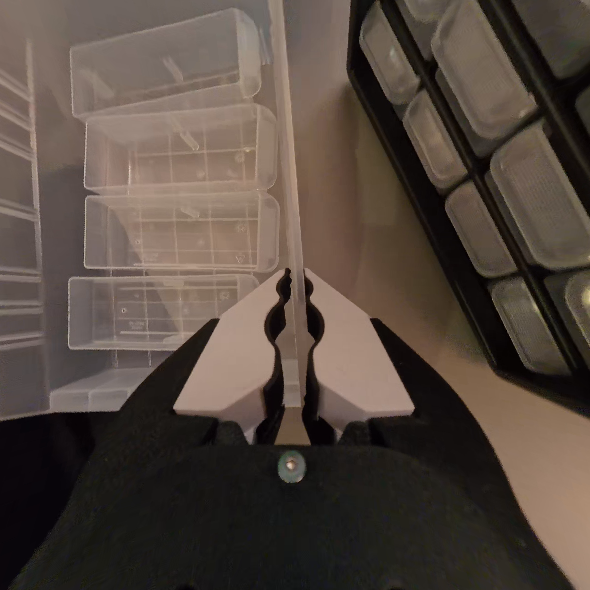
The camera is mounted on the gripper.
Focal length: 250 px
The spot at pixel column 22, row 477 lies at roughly 0.19 meters from the camera.
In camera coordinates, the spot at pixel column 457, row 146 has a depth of 0.13 meters.
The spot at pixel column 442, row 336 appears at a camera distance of 0.19 meters.
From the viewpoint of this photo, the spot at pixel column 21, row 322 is 0.18 meters away.
